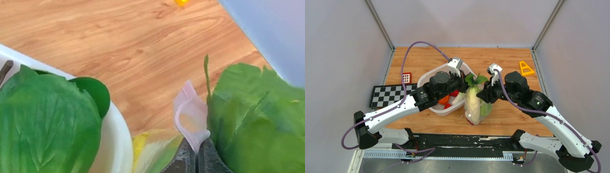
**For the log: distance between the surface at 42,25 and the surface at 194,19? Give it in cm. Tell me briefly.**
approx 29.4 cm

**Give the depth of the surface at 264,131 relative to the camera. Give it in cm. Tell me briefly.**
Roughly 12.8 cm from the viewpoint.

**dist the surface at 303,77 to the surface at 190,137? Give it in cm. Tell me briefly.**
approx 66.7 cm

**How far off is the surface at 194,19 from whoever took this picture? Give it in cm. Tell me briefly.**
It's roughly 65.5 cm from the lens.

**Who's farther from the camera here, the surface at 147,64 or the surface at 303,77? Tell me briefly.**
That would be the surface at 303,77.

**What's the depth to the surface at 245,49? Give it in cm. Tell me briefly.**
It's roughly 66.8 cm from the lens.

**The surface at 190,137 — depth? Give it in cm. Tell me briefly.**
Depth: 13.2 cm.

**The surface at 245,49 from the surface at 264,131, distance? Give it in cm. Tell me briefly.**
It comes to 57.2 cm.

